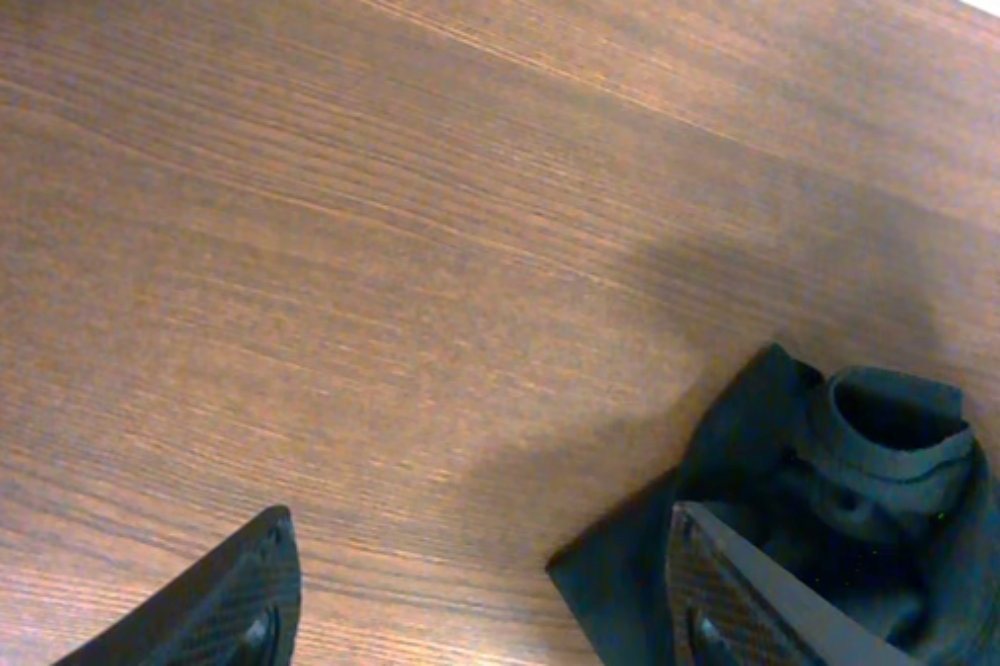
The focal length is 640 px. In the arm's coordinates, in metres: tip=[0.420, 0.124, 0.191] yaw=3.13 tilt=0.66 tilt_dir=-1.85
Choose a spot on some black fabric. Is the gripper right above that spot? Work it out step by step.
Black fabric: pixel (838, 469)
Spot straight below the gripper: (394, 462)
Gap right in the image ~ 0.192 m
Gap up in the image ~ -0.001 m
Image right, in the arm's axes = (cos(yaw), sin(yaw)) = (cos(3.13), sin(3.13)) = (-1.000, 0.012)
Image up, in the arm's axes = (-sin(yaw), cos(yaw)) = (-0.012, -1.000)
Move = gap right * image right + gap up * image up = 0.192 * (-1.000, 0.012) + (-0.001) * (-0.012, -1.000) = (-0.192, 0.003) m
Goal = tip + move = (0.420, 0.124) + (-0.192, 0.003) = (0.228, 0.127) m
Length of the move = sqrt((-0.192)**2 + 0.003**2) = 0.192 m
Lined up (within 0.02 m)? 0.192 >= 0.02, so no
